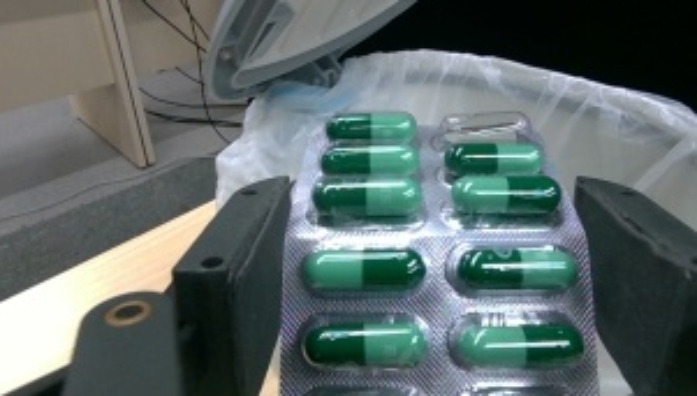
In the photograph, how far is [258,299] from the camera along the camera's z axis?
7.9 cm

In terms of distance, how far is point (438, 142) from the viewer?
0.361ft

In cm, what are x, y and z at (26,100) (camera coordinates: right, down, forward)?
(-90.0, -27.6, 147.7)

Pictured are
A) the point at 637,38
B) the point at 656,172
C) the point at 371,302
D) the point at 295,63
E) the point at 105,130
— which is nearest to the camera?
the point at 371,302

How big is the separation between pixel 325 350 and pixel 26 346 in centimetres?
44.3

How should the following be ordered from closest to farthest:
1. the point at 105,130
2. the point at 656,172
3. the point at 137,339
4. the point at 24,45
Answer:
the point at 137,339 → the point at 656,172 → the point at 24,45 → the point at 105,130

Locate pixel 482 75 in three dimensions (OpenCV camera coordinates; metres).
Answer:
(0.084, -0.076, 0.303)

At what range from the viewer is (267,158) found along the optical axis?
0.691 feet

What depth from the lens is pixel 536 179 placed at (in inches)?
3.62

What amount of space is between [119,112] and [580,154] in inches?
68.09

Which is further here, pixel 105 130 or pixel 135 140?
pixel 105 130

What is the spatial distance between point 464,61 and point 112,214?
1.535m

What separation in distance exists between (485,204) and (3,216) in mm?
1844

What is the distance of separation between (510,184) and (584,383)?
0.036m

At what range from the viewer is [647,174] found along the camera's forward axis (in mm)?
259

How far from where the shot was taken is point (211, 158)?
1.862 metres

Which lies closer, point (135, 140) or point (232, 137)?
point (135, 140)

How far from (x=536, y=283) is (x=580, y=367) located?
0.56 inches

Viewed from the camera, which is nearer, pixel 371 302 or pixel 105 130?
pixel 371 302

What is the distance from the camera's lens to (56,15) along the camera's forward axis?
4.654ft

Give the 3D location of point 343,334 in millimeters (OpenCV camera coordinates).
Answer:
(-1, 21, 80)

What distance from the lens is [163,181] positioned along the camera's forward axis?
1.748 metres

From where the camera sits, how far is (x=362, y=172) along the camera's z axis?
101 millimetres
